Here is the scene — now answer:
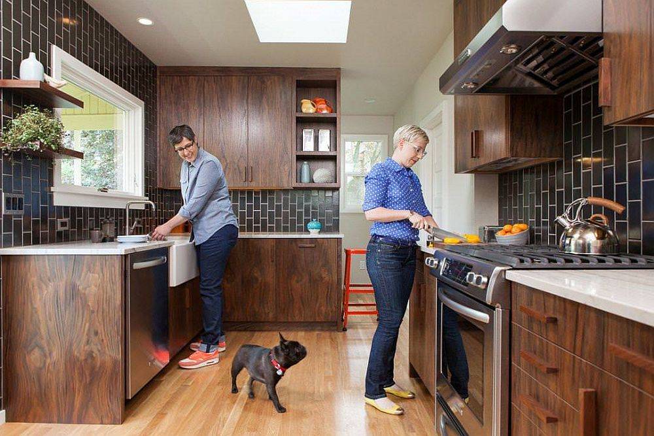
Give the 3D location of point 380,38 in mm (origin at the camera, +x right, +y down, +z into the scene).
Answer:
(430, -1445, 3703)

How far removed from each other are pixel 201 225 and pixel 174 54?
1809 mm

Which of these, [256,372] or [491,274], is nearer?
[491,274]

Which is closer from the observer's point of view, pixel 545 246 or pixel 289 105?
pixel 545 246

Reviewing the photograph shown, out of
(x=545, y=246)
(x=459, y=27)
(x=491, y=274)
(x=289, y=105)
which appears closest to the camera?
(x=491, y=274)

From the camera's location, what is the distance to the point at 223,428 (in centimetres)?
216

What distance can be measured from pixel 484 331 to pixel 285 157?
10.5ft

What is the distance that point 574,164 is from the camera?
216 cm

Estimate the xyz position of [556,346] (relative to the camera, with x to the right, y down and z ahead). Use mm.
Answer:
(553, 308, 1104)

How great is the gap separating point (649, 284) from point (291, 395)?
1.98 m

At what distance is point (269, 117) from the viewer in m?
4.40

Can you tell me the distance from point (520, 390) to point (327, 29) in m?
3.11

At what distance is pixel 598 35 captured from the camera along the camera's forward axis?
1.50 m

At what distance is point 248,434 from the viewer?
210cm

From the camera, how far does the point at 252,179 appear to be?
14.4 ft

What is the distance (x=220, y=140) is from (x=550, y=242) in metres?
3.12

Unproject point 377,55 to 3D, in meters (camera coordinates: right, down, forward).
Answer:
(0.45, -1.45, 4.09)

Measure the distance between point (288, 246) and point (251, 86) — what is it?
5.22ft

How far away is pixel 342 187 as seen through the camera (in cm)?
640

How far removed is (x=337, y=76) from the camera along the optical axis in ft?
14.4

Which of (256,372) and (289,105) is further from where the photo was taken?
(289,105)

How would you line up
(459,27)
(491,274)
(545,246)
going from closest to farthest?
1. (491,274)
2. (545,246)
3. (459,27)

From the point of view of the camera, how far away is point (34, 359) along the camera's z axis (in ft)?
7.13
